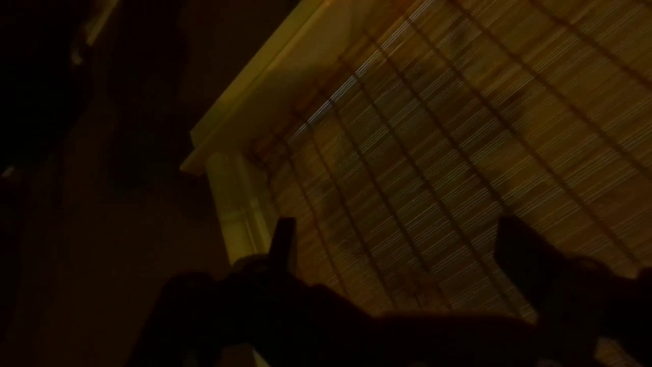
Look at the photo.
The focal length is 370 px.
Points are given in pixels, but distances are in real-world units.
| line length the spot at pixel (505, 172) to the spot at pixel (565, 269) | 30 centimetres |
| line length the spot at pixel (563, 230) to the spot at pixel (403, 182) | 17 centimetres |
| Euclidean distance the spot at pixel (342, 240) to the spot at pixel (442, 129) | 19 centimetres |
